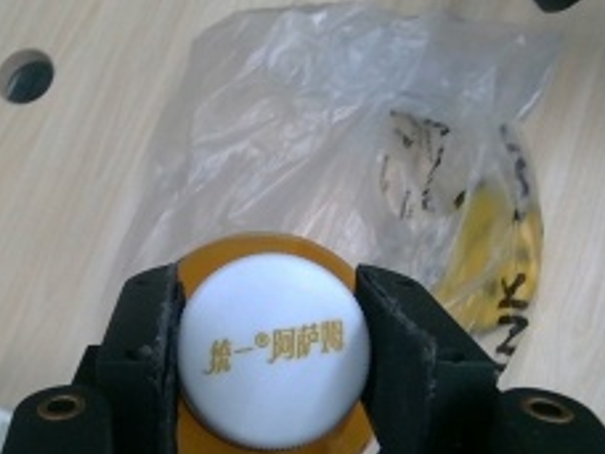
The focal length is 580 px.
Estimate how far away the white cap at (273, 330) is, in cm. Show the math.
Real span ~ 3.0 cm
Endpoints: (273, 253), (273, 447)
Span in the image = 447 - 253 = 194 px
Depth = focal length * real span / span in the image = 580 * 3.0 / 194 = 9.0 cm
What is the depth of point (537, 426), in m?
0.065
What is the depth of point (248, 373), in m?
0.089
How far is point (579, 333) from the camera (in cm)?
37.1
